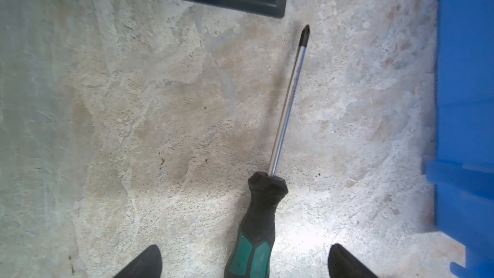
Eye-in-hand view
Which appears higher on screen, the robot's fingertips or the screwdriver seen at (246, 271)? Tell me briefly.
The robot's fingertips are higher in the photo.
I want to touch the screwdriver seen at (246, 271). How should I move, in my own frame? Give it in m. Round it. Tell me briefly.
0.00m right, 0.04m down and 0.01m forward, relative to the hand.
